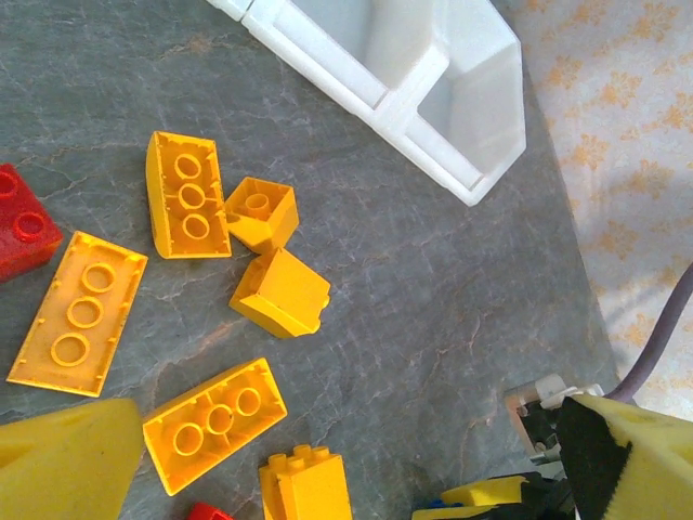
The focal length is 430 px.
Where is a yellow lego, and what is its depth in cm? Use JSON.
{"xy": [68, 349], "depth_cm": 17.0}
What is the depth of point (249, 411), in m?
0.205
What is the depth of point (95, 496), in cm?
8.2
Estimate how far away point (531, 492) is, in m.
0.255
